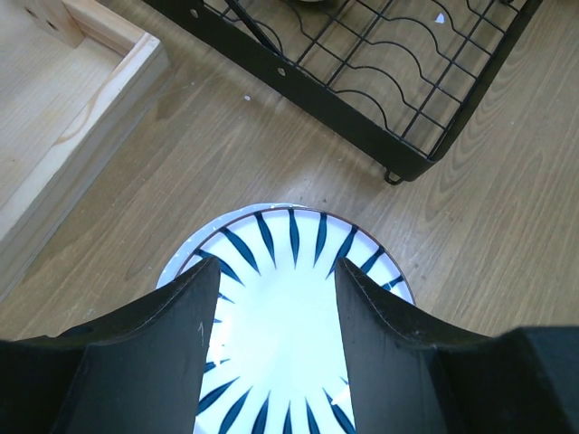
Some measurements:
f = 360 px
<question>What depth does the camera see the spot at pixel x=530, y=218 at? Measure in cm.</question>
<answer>roughly 36.6 centimeters</answer>
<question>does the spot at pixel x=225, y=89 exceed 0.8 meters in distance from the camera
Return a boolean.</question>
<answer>false</answer>
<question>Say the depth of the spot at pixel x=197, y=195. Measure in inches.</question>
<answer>roughly 13.3 inches</answer>
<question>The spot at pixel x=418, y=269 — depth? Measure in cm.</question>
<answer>roughly 34.4 centimeters</answer>
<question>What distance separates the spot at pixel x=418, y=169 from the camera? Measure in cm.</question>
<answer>roughly 30.0 centimeters</answer>
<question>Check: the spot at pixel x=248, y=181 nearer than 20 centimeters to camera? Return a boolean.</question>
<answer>false</answer>
